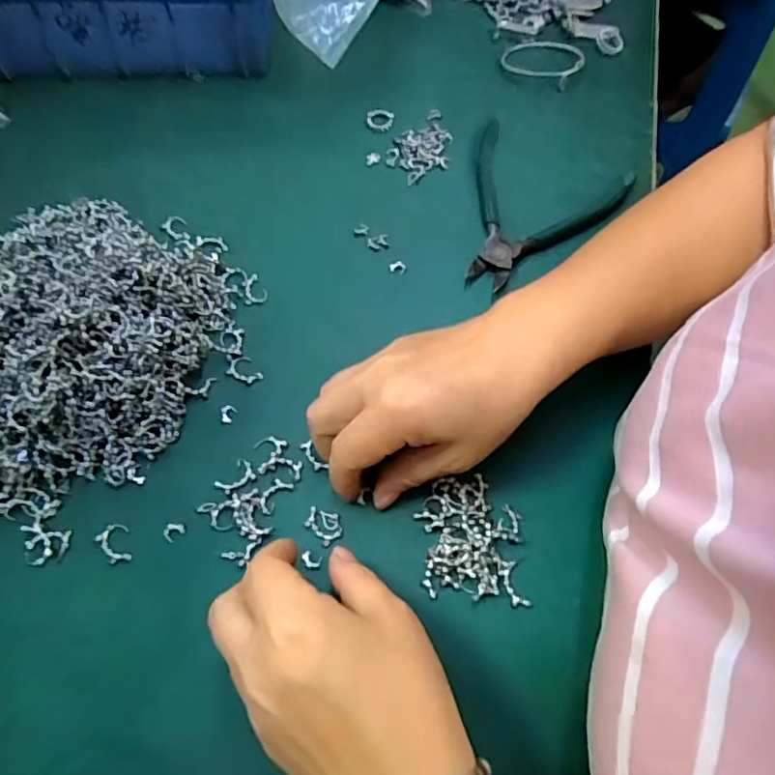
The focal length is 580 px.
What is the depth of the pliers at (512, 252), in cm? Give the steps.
Edge pixels: (465, 282), (634, 177)
Actual span across the view ≈ 13.9 cm
Apparent span = √((634 - 465)² + (282 - 177)²) = 199 px
Distance = focal length · actual span / apparent span = 580 · 13.9 / 199 = 40.5 cm
